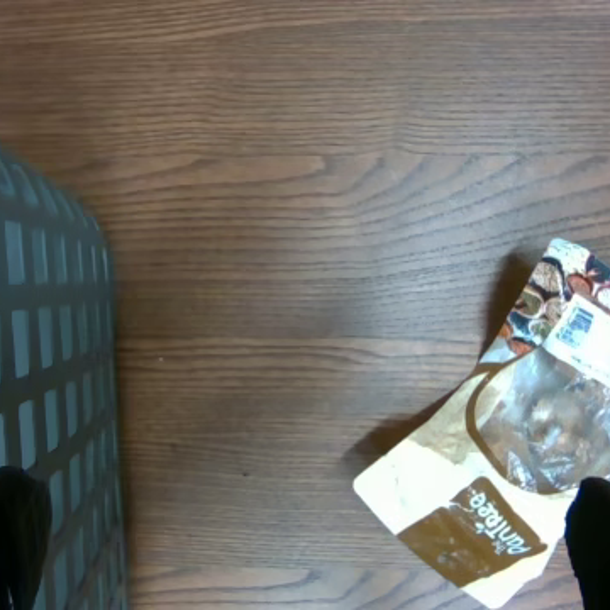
**Let me know the depth of the snack bag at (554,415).**
About 34.3 cm.

**do i go right to grab the snack bag? Answer yes or no.**
Yes.

